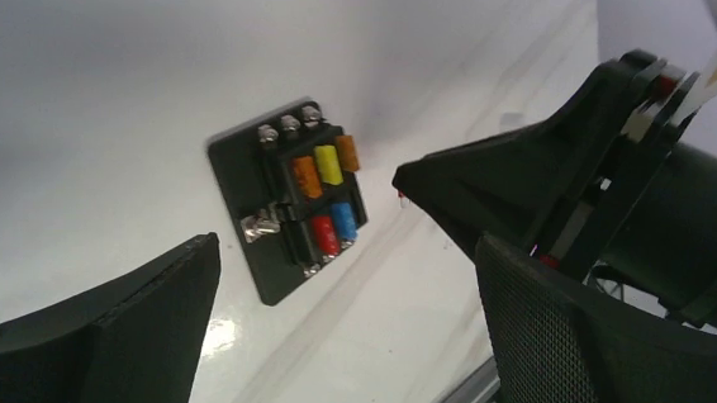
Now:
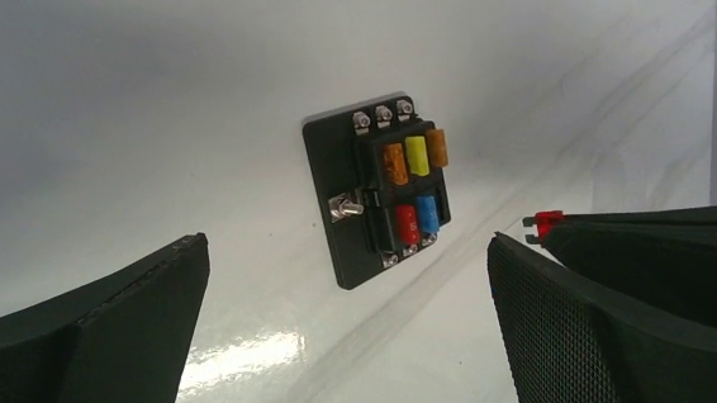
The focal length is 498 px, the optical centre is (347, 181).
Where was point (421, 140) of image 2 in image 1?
[330, 149]
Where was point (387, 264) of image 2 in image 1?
[308, 273]
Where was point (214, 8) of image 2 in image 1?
[92, 33]
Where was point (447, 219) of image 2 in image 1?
[364, 221]
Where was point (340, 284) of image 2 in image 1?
[263, 301]
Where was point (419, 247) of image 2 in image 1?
[339, 252]
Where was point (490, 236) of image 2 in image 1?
[408, 225]
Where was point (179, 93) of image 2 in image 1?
[62, 132]
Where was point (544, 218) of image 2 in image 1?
moved
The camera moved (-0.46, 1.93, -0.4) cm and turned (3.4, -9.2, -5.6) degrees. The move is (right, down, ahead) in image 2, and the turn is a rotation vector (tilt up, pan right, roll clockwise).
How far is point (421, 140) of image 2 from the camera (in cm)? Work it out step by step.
Match in image 1: (330, 149)
Lens distortion: small
Without the rotation = (330, 149) rotated by (-3.4, 9.2, 5.6) degrees = (412, 181)
Disparity in y = 181 − 140 = 41 px
Pixels from centre = 181 − 181 = 0 px
Depth = (focal length × move down − pixels from centre × move ahead) ÷ disparity = (498 × 1.93 − 0 × (-0.4)) ÷ 41 = (961.14 − 0) ÷ 41 = 961.14 ÷ 41 = 23.4 cm
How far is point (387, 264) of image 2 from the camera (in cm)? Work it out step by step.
Match in image 1: (308, 273)
Lens distortion: small
Without the rotation = (308, 273) rotated by (-3.4, 9.2, 5.6) degrees = (378, 303)
Disparity in y = 303 − 264 = 39 px
Pixels from centre = 303 − 181 = 122 px
Depth = (focal length × move down − pixels from centre × move ahead) ÷ disparity = (498 × 1.93 − 122 × (-0.4)) ÷ 39 = (961.14 − (-48.8)) ÷ 39 = 1009.94 ÷ 39 = 25.9 cm
